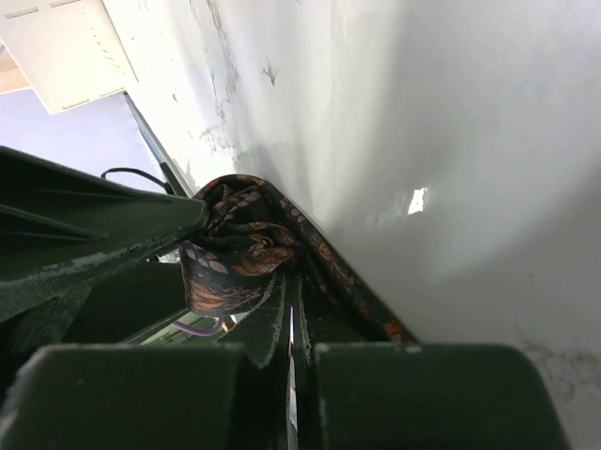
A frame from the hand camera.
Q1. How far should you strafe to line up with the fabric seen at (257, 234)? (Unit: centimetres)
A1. 1.3 cm to the left.

